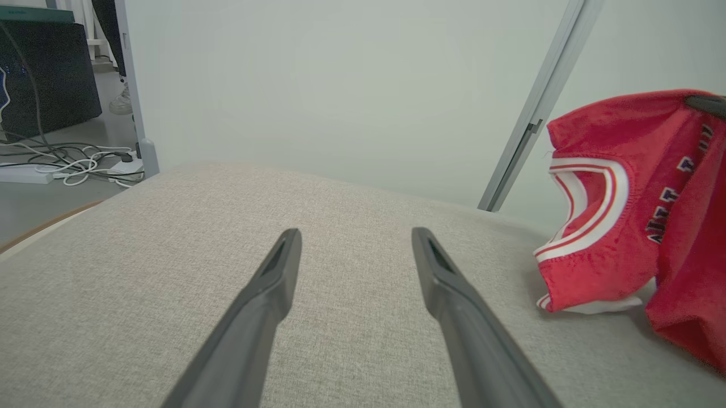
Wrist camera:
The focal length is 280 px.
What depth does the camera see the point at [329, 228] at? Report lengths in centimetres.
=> 32.2 cm.
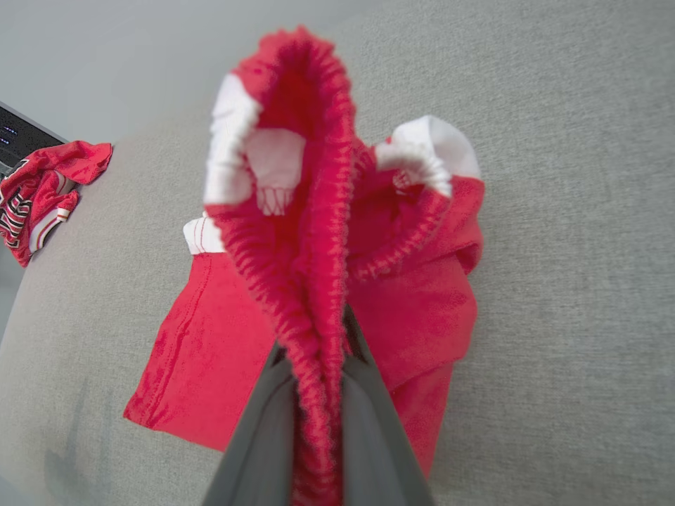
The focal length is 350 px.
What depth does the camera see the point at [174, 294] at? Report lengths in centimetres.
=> 26.5 cm.
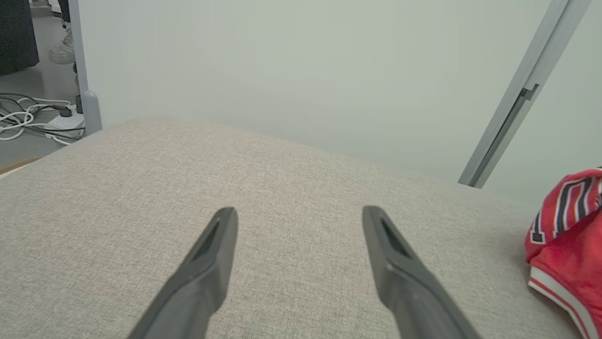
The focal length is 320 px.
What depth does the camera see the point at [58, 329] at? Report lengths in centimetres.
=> 17.7 cm.
